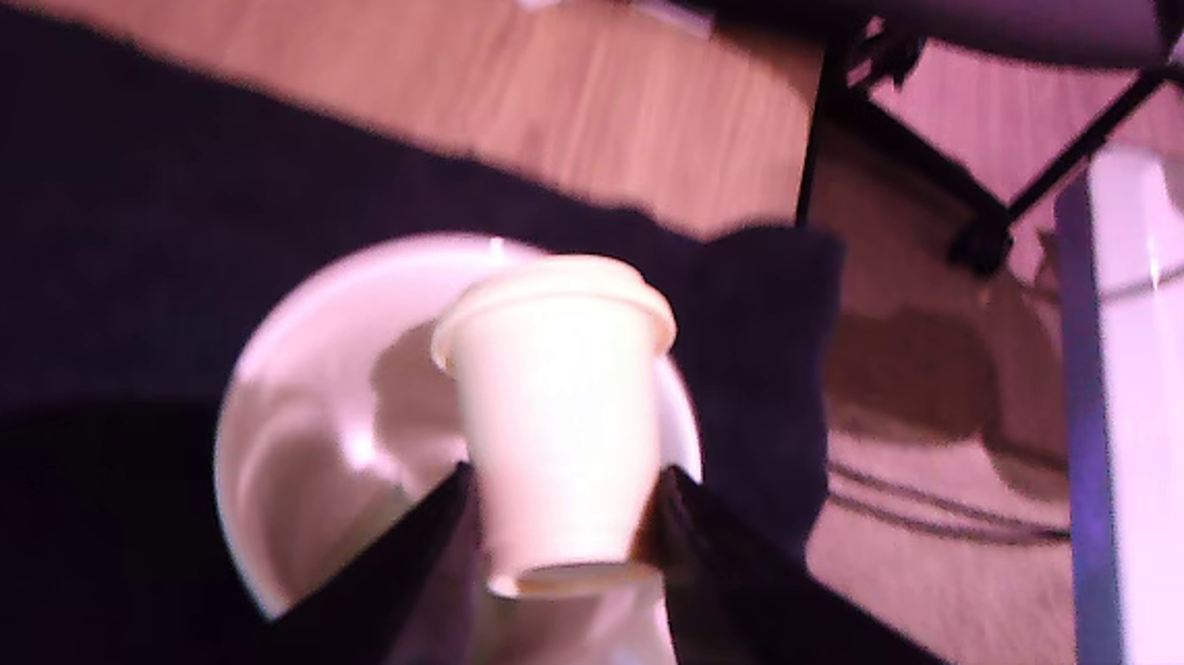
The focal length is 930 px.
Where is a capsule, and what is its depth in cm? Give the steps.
Location: (560, 421)
Edges: (534, 261), (614, 587)
Apparent span = √((614 - 534)² + (587 - 261)²) = 336 px
Actual span ≈ 4.3 cm
Depth = focal length × actual span / apparent span = 930 × 4.3 / 336 = 11.9 cm
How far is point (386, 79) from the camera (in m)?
0.298
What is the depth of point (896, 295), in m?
1.291
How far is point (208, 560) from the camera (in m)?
0.211
